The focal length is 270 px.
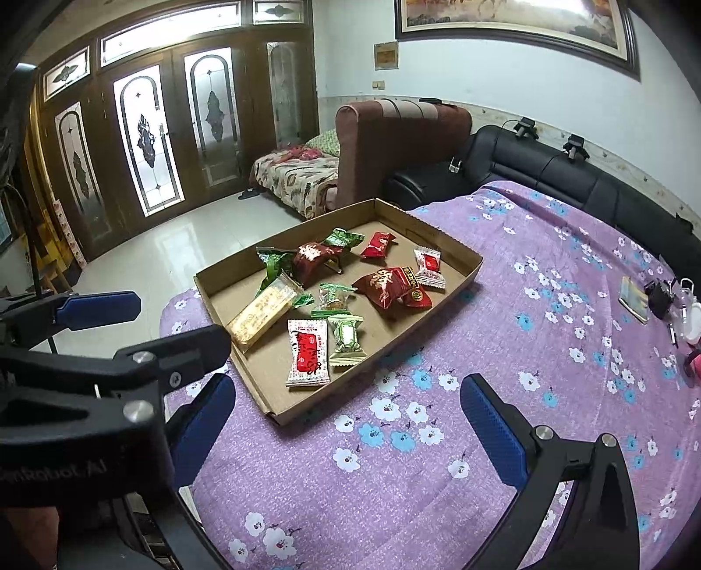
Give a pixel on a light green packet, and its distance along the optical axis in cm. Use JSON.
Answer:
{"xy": [346, 337], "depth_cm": 24.6}

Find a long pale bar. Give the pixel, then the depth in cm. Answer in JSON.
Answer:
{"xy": [263, 313], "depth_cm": 26.4}

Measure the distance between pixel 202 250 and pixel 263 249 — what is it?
1.923 m

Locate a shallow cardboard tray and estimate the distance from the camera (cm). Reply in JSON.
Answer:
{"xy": [272, 364], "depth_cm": 24.9}

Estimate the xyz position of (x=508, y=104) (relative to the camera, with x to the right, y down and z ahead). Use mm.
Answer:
(1052, -1253, 1193)

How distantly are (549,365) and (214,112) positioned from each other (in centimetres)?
321.7

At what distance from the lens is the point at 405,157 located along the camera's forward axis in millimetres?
1375

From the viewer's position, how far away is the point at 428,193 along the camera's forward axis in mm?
1268

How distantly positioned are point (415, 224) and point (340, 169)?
1190mm

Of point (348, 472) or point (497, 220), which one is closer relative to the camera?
point (348, 472)

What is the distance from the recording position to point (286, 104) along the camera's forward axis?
8.330 feet

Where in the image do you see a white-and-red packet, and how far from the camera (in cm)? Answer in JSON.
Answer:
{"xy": [308, 350], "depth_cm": 24.5}

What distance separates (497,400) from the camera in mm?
84

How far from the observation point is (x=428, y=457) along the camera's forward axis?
0.183 m

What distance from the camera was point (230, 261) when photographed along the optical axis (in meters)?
0.314

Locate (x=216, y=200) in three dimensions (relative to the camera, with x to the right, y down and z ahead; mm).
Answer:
(-1483, -1093, 2673)

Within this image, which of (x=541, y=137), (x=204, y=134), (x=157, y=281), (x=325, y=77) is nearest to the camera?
(x=541, y=137)

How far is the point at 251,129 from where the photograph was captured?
97.62 inches

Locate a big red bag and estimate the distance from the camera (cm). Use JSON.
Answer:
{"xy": [390, 287], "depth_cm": 27.9}

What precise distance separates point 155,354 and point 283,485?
157mm

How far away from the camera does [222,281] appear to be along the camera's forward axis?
0.317m

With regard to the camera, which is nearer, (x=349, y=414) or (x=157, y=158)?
(x=349, y=414)
